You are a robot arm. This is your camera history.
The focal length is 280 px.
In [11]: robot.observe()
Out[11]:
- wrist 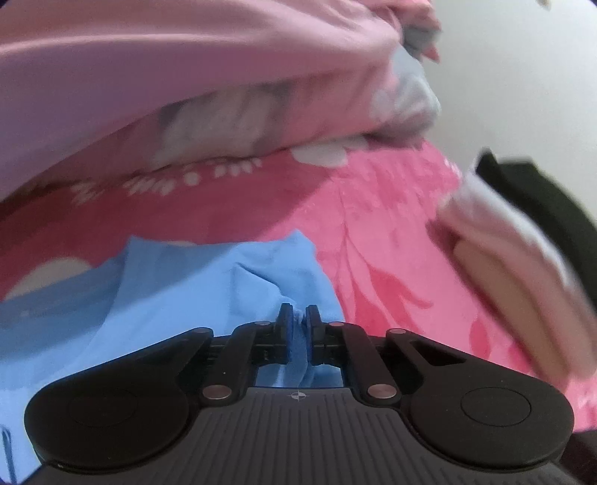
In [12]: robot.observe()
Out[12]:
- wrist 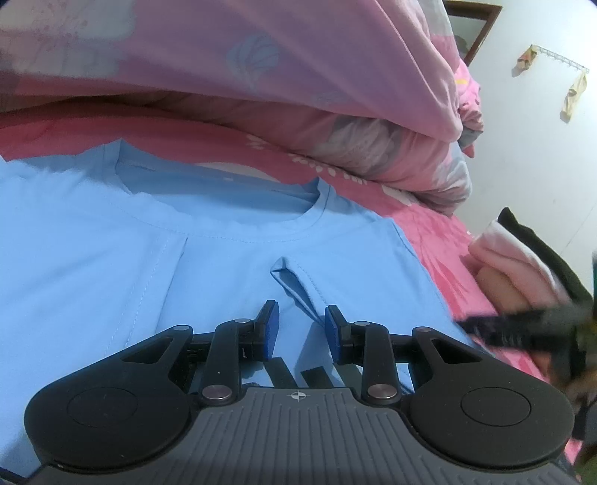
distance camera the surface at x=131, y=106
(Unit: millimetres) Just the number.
232
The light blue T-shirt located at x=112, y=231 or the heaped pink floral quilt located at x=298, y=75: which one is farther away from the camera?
heaped pink floral quilt
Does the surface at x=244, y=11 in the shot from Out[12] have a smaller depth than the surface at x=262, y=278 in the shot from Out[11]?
yes
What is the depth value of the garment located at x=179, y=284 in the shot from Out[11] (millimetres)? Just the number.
173
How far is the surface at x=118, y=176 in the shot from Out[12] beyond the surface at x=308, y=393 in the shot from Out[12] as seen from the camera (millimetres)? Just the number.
93
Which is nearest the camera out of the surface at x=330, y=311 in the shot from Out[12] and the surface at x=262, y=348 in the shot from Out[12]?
surface at x=262, y=348 in the shot from Out[12]
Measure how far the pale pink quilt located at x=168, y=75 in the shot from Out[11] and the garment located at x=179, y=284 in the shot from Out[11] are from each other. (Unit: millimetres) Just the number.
128
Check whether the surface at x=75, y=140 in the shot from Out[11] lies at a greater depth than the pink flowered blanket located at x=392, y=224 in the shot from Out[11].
no
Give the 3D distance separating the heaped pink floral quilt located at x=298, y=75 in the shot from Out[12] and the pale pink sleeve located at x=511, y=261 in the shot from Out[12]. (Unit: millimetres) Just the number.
396
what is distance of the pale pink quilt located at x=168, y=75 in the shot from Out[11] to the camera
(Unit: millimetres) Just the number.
94
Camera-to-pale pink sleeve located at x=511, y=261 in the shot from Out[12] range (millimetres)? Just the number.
342
